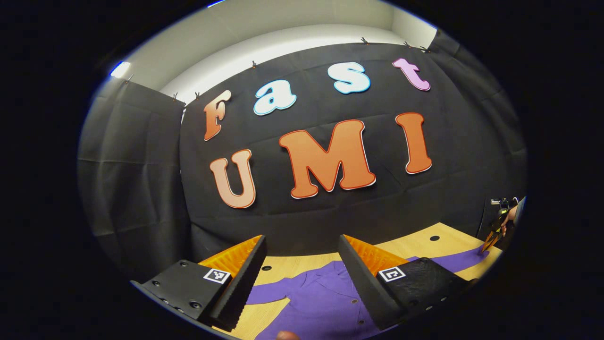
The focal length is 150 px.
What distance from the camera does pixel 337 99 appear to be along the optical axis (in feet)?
2.053

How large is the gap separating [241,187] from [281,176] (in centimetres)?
25.4

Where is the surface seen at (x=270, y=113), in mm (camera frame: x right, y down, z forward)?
(-166, -350, 719)

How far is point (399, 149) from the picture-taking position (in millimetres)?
563

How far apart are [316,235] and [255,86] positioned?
3.400ft

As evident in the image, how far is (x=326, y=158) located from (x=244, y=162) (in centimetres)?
42.2

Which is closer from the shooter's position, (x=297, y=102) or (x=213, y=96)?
(x=297, y=102)

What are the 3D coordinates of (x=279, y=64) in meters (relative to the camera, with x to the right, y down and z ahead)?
(-0.149, -0.776, 0.720)

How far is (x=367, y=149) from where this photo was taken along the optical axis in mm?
597

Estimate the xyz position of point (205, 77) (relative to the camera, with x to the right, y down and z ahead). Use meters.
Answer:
(-0.904, -1.006, 0.915)

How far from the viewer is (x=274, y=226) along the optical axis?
74.6 cm

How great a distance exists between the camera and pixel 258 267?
0.357 feet

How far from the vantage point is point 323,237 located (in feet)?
2.316

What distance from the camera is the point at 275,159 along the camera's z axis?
0.703 meters

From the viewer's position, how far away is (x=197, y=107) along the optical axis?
2.980ft

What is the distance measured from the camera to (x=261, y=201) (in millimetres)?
742

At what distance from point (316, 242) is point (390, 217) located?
409 mm

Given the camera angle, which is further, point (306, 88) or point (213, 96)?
point (213, 96)

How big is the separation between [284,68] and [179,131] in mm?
1037

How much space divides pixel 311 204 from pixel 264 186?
0.252 m
